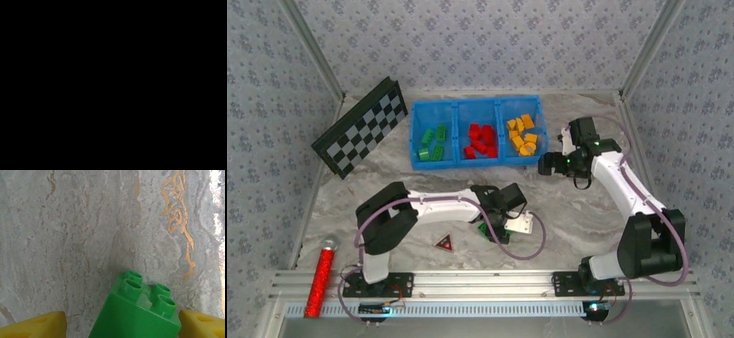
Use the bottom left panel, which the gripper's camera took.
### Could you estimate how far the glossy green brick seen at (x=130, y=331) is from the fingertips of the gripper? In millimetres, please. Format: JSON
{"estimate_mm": 20}

